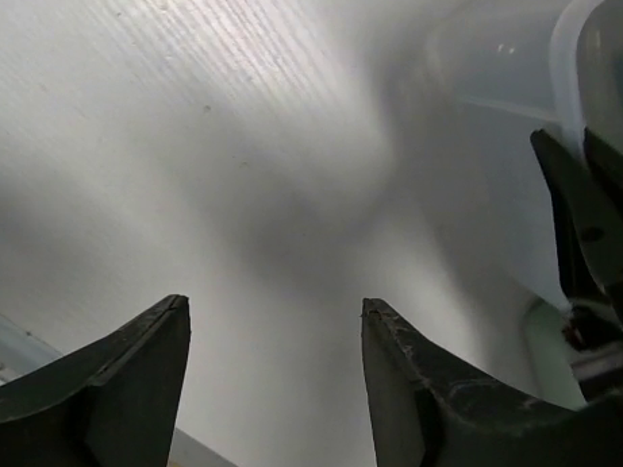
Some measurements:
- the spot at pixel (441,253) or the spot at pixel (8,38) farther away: The spot at pixel (441,253).
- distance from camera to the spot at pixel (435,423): 6.9 centimetres.
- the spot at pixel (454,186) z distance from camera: 33.8 centimetres.
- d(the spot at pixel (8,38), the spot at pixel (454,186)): 25.2 centimetres.
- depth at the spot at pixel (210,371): 29.9 centimetres.
